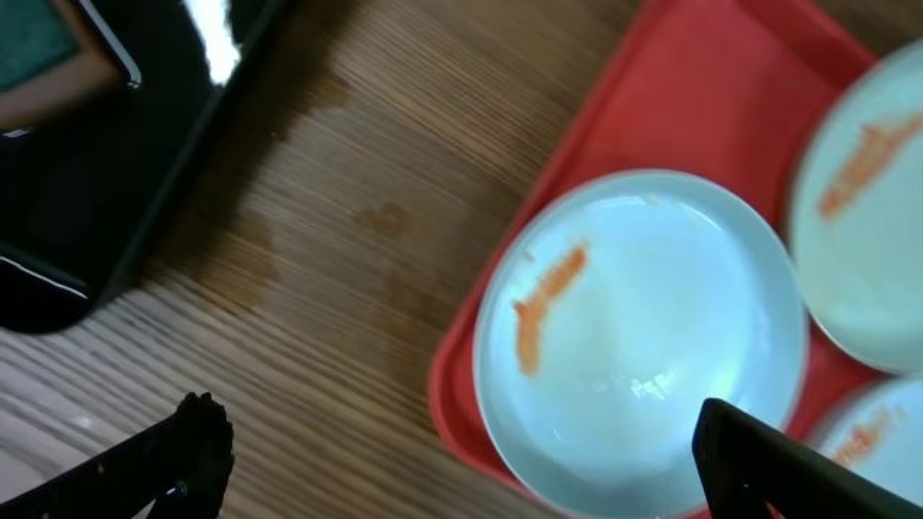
**Find the offset of the black tray at (94, 170) from the fingertip point, expressed in the gripper frame.**
left 16.6 centimetres, up 1.7 centimetres, forward 13.6 centimetres

**Find the offset of the green sponge at (39, 45) from the fingertip point, expressed in the gripper frame.**
left 16.8 centimetres, up 6.8 centimetres, forward 13.3 centimetres

